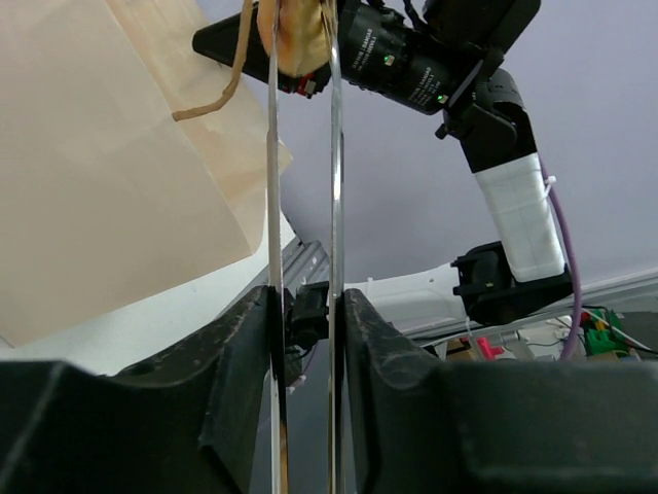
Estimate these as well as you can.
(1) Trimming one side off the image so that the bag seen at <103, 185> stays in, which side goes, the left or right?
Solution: right
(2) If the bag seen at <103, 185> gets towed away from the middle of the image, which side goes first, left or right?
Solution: left
